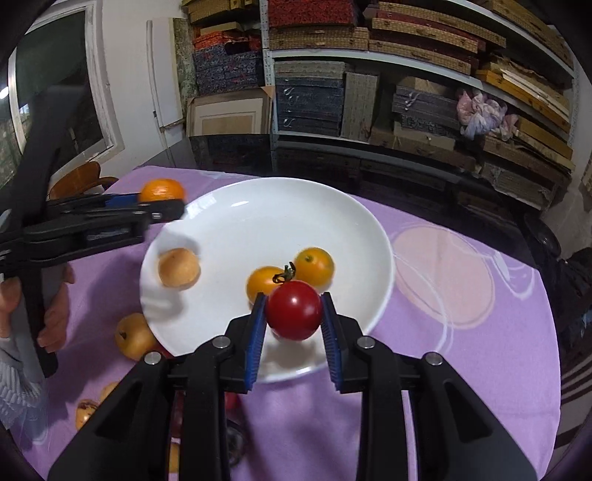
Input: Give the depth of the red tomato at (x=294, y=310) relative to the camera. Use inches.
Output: 4.0in
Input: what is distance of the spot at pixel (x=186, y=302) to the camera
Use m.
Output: 0.206m
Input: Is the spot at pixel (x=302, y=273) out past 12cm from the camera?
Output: Yes
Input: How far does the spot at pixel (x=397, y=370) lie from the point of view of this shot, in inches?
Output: 2.3in
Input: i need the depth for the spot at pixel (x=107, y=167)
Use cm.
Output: 96.0cm
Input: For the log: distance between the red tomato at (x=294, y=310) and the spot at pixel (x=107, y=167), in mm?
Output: 1480mm
